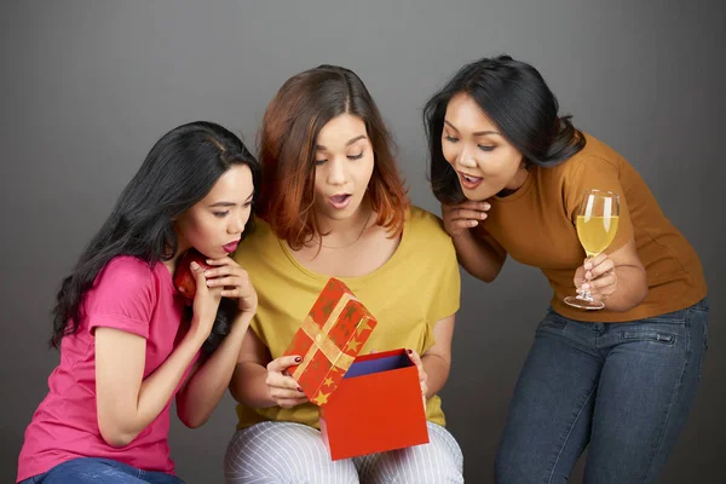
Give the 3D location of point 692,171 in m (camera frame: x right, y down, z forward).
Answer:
(1.24, -0.27, 3.74)

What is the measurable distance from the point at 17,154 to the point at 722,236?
2.63 metres

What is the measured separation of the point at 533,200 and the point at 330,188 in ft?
1.93

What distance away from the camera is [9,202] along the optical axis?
364cm

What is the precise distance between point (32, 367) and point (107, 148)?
2.85 ft

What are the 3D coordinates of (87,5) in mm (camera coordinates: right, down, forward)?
(-968, -832, 3514)

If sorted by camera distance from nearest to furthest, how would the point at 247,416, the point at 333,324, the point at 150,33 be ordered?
1. the point at 333,324
2. the point at 247,416
3. the point at 150,33

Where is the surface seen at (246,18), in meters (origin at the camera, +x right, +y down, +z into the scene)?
(-0.42, -0.80, 3.59)

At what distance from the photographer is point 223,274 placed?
243cm

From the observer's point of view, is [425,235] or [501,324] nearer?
[425,235]

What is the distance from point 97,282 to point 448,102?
3.40ft

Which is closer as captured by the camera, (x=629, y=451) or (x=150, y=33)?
(x=629, y=451)

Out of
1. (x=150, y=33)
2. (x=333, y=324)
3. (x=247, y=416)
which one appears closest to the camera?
(x=333, y=324)

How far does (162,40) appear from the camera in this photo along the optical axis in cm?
356

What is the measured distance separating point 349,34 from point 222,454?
5.41ft

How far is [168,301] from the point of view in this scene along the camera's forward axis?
239 cm

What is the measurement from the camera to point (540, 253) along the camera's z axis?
278cm

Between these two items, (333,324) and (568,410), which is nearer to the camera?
(333,324)

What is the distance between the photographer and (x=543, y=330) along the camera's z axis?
3.02m

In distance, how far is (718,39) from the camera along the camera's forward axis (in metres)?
3.66

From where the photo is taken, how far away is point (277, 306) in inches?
104

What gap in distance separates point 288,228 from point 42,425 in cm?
78

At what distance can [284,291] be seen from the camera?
2.65 m
